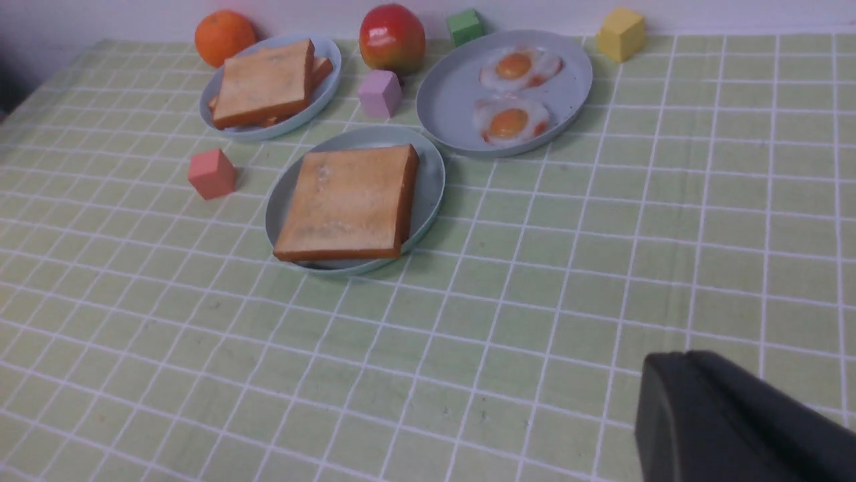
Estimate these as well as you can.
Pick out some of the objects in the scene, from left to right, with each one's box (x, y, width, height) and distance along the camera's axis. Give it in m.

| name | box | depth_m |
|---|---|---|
| red cube | [187, 149, 49, 50] | 0.647 |
| orange fruit | [195, 10, 62, 58] | 0.796 |
| bread slice | [213, 39, 101, 90] | 0.721 |
| gray plate | [265, 126, 180, 150] | 0.590 |
| bread slice | [274, 145, 145, 117] | 0.553 |
| bread slice | [312, 57, 22, 34] | 0.743 |
| purple cube | [358, 70, 45, 48] | 0.657 |
| red apple | [359, 3, 67, 74] | 0.668 |
| gray plate | [416, 30, 177, 128] | 0.670 |
| green cube | [447, 9, 37, 38] | 0.691 |
| fried egg | [473, 94, 77, 53] | 0.614 |
| fried egg | [479, 47, 84, 45] | 0.659 |
| yellow cube | [597, 7, 50, 55] | 0.613 |

